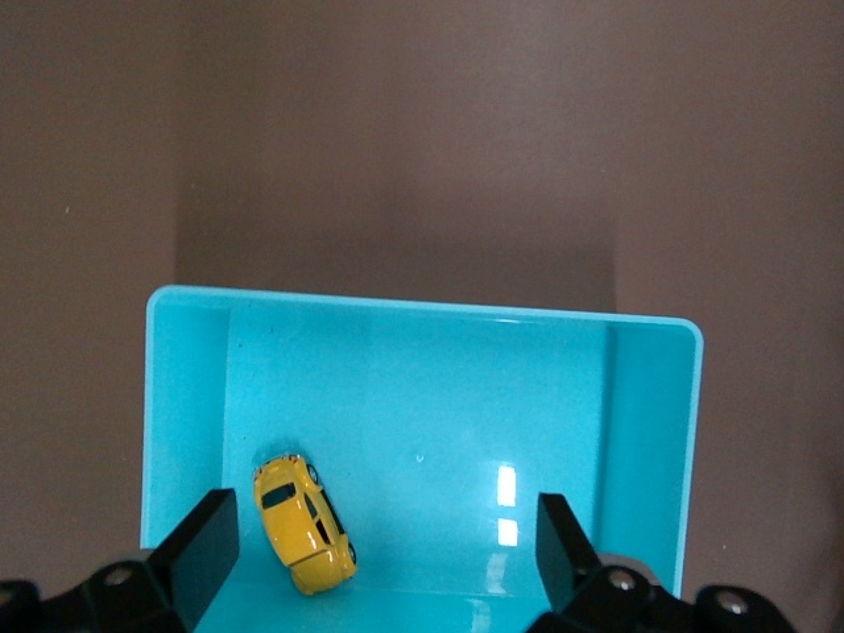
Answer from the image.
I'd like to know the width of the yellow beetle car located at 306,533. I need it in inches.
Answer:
Approx. 1.9in
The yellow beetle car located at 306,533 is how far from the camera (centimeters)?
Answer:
Approx. 35.9cm
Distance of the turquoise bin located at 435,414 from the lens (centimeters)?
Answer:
Approx. 39.6cm
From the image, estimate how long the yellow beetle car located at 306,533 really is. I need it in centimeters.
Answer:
Approx. 10.3cm
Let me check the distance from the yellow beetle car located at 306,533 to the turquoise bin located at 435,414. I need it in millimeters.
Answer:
Approx. 126mm
